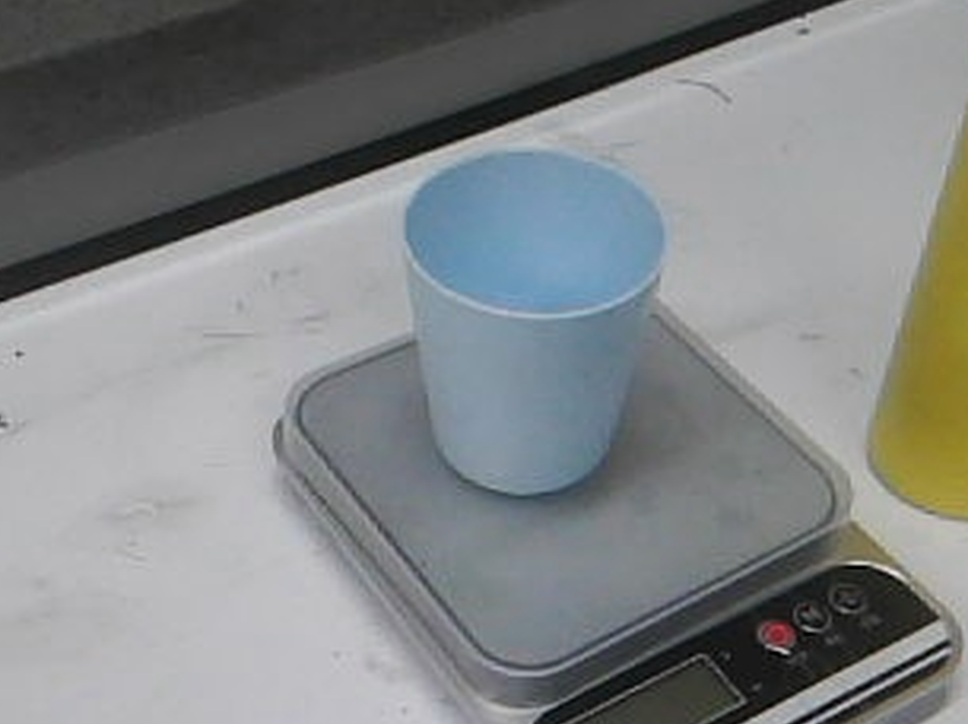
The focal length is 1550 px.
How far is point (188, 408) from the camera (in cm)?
55.6
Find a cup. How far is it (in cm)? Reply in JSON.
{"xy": [531, 242], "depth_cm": 46.4}
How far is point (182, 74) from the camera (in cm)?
56.9
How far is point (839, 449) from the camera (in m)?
0.56
